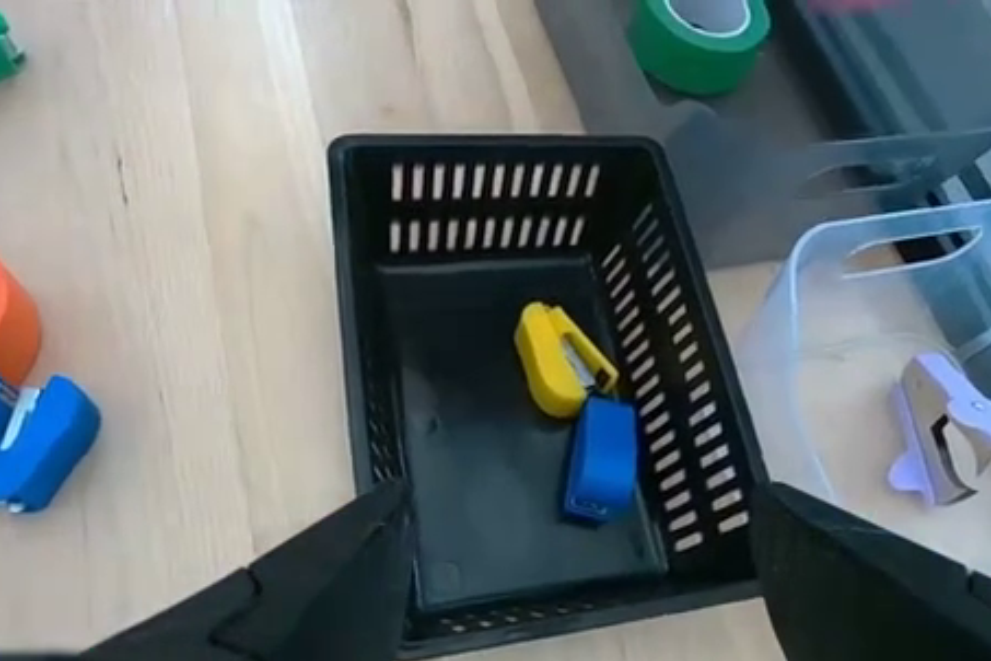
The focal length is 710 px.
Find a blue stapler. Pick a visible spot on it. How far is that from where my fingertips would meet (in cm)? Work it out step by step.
Where the fingertips would meet: at (594, 512), depth ≈ 10.9 cm
Blue stapler: at (38, 423), depth ≈ 20.3 cm
Forward = object depth - fingertip depth = 20.3 - 10.9 = 9.4 cm
Right of the fingertips ≈ -15.1 cm
Down from the fingertips ≈ -0.9 cm
Distance = √(forward² + right² + down²) = √(9.4² + (-15.1)² + (-0.9)²) = 17.8 cm
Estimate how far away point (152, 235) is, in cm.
25.2
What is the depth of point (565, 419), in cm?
25.2
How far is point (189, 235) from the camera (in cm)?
25.4
